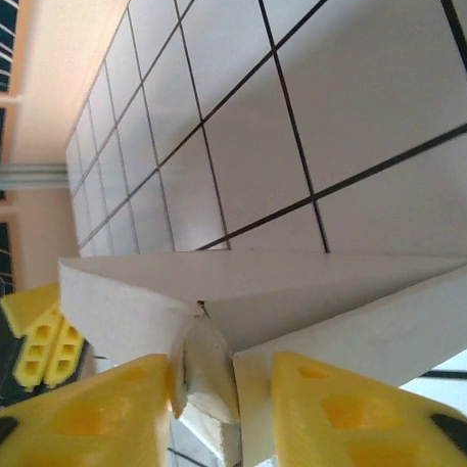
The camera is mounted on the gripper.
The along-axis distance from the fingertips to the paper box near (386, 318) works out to 0.03 m.
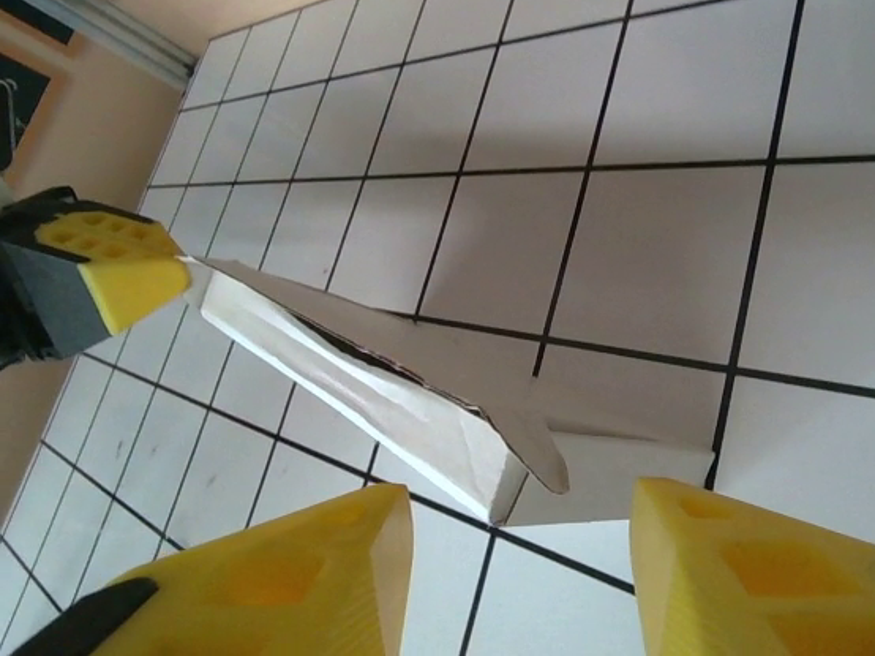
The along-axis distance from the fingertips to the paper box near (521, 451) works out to 0.05 m.
